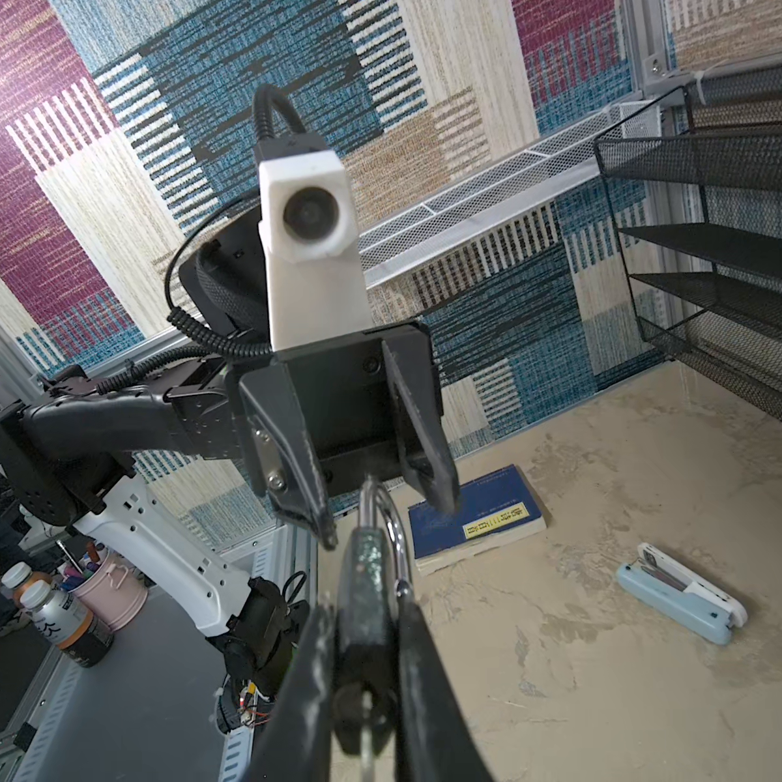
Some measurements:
Rotate the picture so its left edge becomes the top. Is the stapler now above or below the blue book?
below

To bring the blue book into the middle of the view after focusing on the stapler, should I tell the operator to pan right or left?
left

